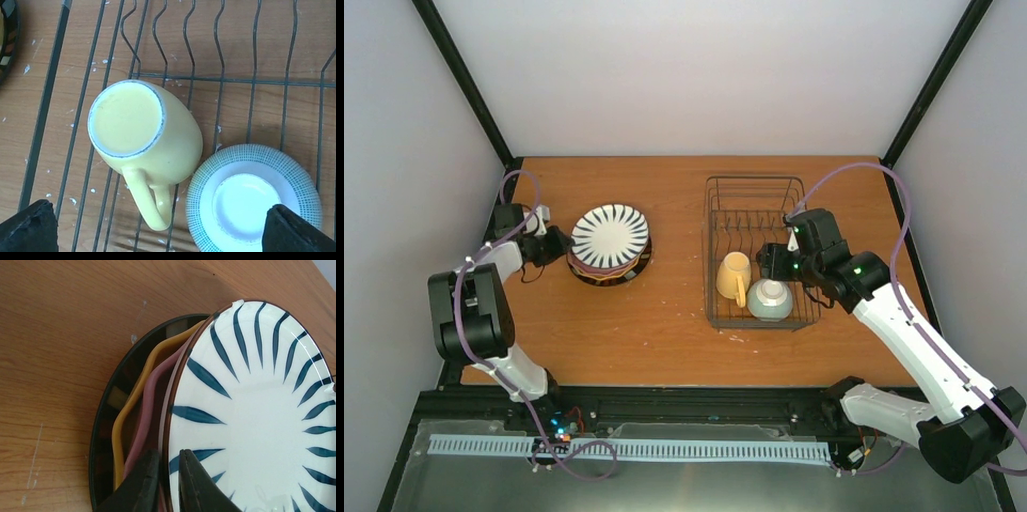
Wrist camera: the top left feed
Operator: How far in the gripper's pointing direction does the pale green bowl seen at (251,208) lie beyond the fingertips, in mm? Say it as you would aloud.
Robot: eighty-eight millimetres
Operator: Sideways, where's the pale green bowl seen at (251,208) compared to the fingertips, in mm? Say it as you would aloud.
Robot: sixty-three millimetres to the right
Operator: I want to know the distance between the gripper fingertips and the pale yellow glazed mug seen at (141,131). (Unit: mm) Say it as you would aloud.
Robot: one hundred eleven millimetres
